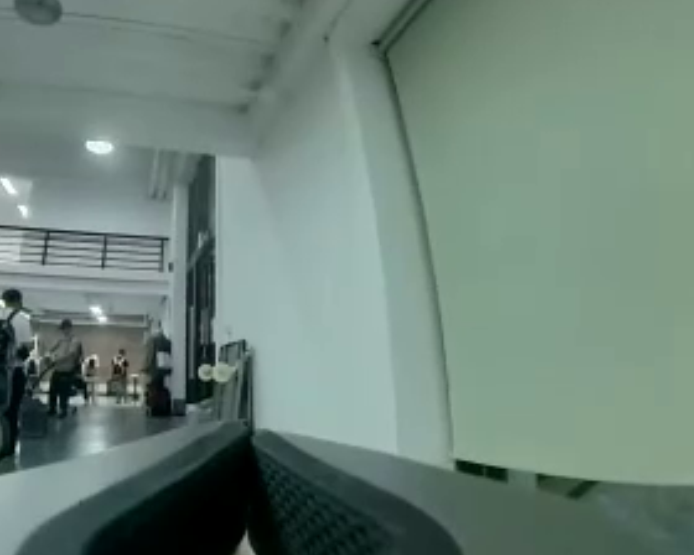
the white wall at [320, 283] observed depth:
151 cm
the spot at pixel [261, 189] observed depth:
214 cm
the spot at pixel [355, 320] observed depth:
130 cm
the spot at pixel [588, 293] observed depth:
84 cm
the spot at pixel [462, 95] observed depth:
113 cm
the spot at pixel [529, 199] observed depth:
97 cm
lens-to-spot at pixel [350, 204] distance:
133 cm
